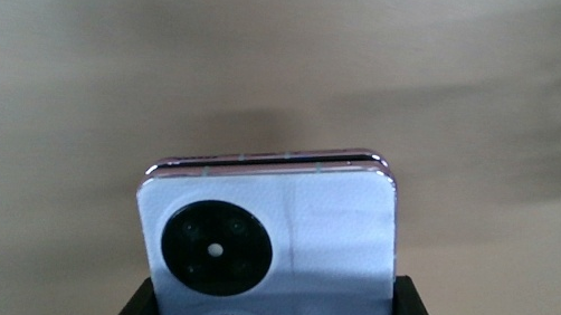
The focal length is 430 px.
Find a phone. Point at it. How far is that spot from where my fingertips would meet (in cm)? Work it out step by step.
Where the fingertips would meet: at (279, 288), depth ≈ 16.4 cm
Phone: at (272, 246), depth ≈ 12.7 cm
Ahead = object depth − fingertip depth = 12.7 − 16.4 = -3.7 cm
Right of the fingertips ≈ 0.0 cm
Down from the fingertips ≈ -2.6 cm
Straight-line distance = √(ahead² + right² + down²) = √((-3.7)² + 0.0² + (-2.6)²) = 4.5 cm
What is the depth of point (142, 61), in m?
0.200
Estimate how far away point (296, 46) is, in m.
0.197
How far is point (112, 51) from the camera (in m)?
0.199
